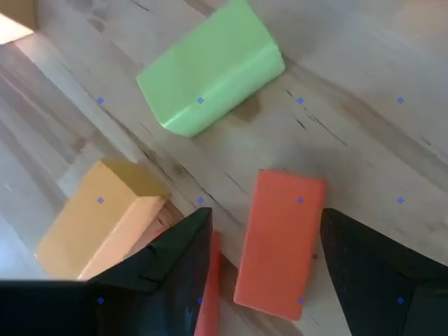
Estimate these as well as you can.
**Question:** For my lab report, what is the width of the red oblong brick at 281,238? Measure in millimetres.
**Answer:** 28

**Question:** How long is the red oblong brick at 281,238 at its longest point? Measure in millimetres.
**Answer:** 58

